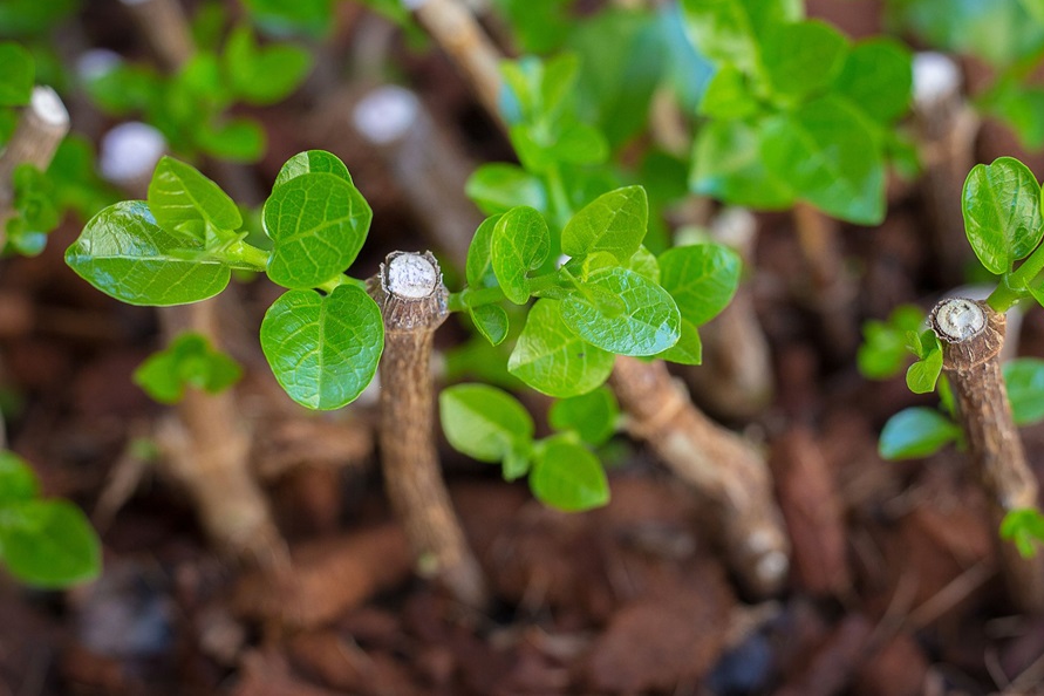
Planning a pinch grasp: is the brown stem at column 415, row 423 narrower than the 20 mm finger gap? Return a boolean.
Answer:
true
How long is the green leaf at column 143, row 259 please?
Answer:
24 mm
What's the actual width across the green leaf at column 143, row 259?
Answer:
15 mm
The plant cutting at column 635, row 381 and the green leaf at column 143, row 259: distance?
Answer:
90 mm
